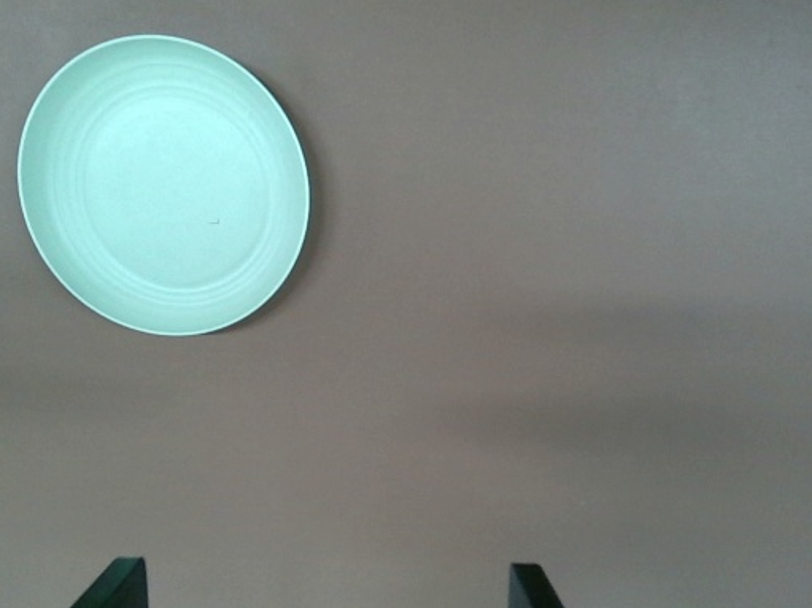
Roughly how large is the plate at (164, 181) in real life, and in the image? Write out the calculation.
True size ≈ 22.8 cm
Edges: (54, 76), (273, 295)
Size in the image = sqrt((273 - 54)^2 + (295 - 76)^2) = 310 px
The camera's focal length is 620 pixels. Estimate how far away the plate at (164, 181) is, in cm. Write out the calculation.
Distance from the camera = focal length * true size / size in the image = 620 * 22.8 / 310 = 45.6 cm
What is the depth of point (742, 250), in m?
0.48
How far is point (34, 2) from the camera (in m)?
0.46
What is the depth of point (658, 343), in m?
0.51
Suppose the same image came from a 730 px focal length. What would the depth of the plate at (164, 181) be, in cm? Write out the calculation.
Distance from the camera = focal length * true size / size in the image = 730 * 22.8 / 310 = 53.7 cm
